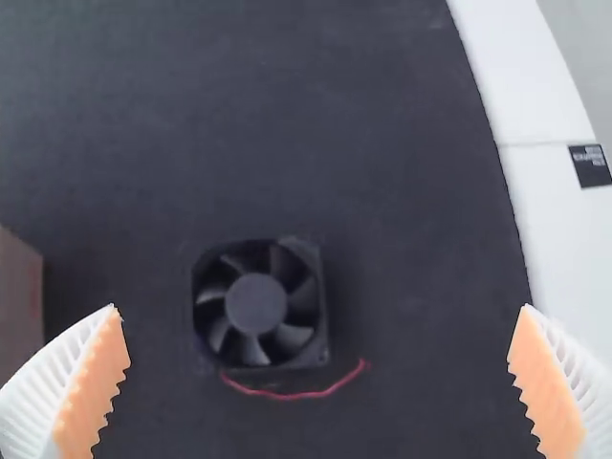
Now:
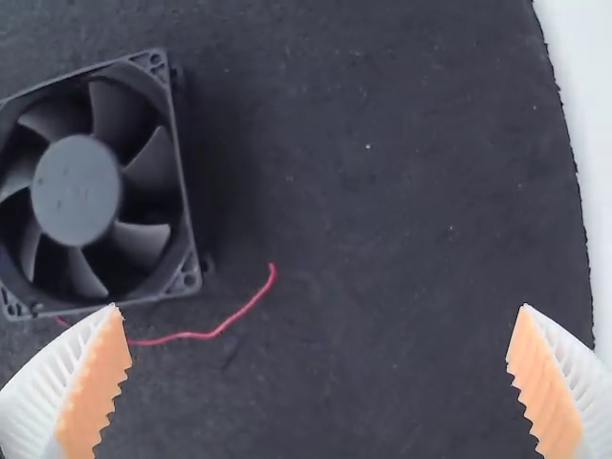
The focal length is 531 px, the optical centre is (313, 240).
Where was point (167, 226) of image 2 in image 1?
[312, 328]
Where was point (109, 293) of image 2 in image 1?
[270, 362]
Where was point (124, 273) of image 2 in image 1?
[282, 353]
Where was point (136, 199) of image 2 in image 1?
[294, 312]
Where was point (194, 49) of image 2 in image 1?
[322, 235]
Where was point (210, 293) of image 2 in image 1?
[325, 371]
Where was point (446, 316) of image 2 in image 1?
[455, 393]
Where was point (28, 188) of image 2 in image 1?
[222, 298]
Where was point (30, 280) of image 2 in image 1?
[216, 351]
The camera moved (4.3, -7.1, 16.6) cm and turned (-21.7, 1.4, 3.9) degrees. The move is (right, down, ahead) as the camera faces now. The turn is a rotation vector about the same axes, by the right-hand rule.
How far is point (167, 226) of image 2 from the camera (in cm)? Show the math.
Same point in image 1: (312, 328)
Lens distortion: small
Corrected for the turn = (312, 328) rotated by (21.7, -1.4, -3.9) degrees = (298, 125)
Shift in x = 298 - 167 = 131 px
Pixels from centre = 298 - 313 = -15 px
Depth = (focal length × move right - pixels from centre × move ahead) / shift = (531 × 4.3 - (-15) × 16.6) / 131 = (2283.3 - (-249)) / 131 = 2532.3 / 131 = 19.3 cm
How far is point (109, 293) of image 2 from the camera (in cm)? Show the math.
Same point in image 1: (270, 362)
Lens distortion: too large to triangulate
Depth ≈ 18.8 cm
